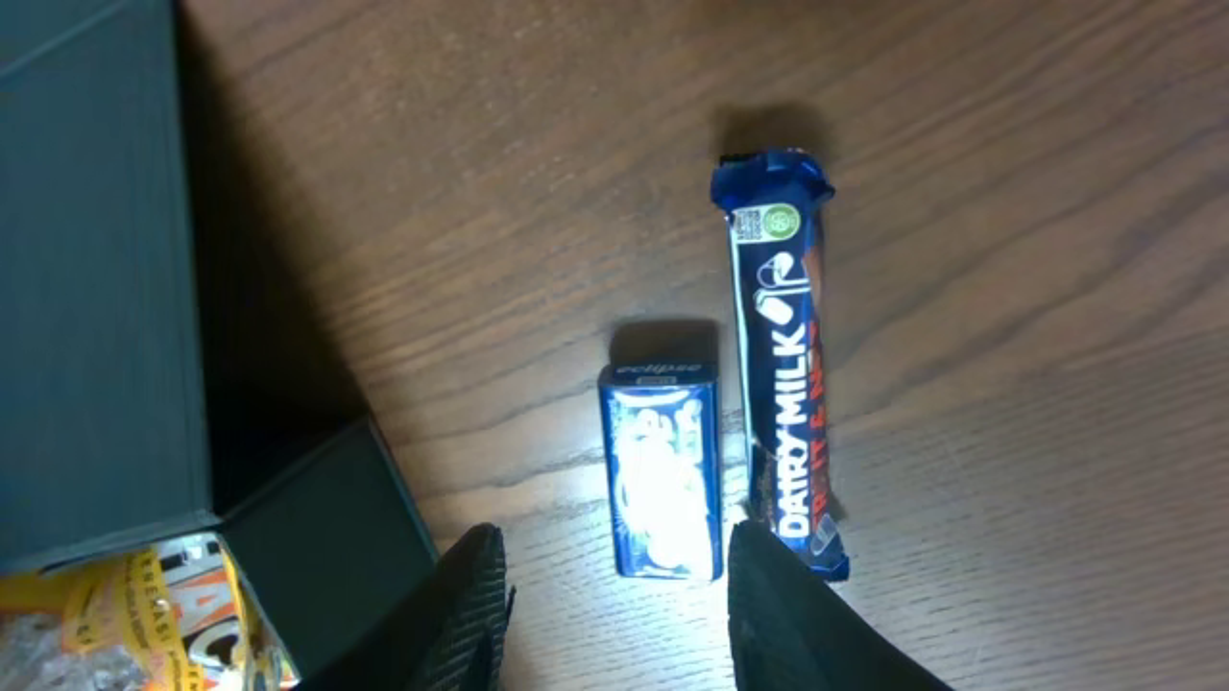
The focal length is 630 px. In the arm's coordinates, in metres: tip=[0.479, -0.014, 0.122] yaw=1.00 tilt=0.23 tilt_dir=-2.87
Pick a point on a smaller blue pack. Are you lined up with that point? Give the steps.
Smaller blue pack: pixel (659, 396)
Where the gripper would land: (674, 343)
Gap right in the picture ≈ -0.002 m
Gap up in the picture ≈ -0.011 m
Picture right, in the arm's axes = (cos(yaw), sin(yaw)) = (cos(1.00), sin(1.00)) = (0.540, 0.841)
Picture up, in the arm's axes = (-sin(yaw), cos(yaw)) = (-0.841, 0.540)
Move = gap right * picture right + gap up * picture up = -0.002 * (0.540, 0.841) + (-0.011) * (-0.841, 0.540) = (0.008, -0.008) m
Target = tip + move = (0.479, -0.014) + (0.008, -0.008) = (0.487, -0.022) m
Distance to move = sqrt(0.008^2 + (-0.008)^2) = 0.011 m
Lined up (within 0.02 m)? 0.011 < 0.02, so yes
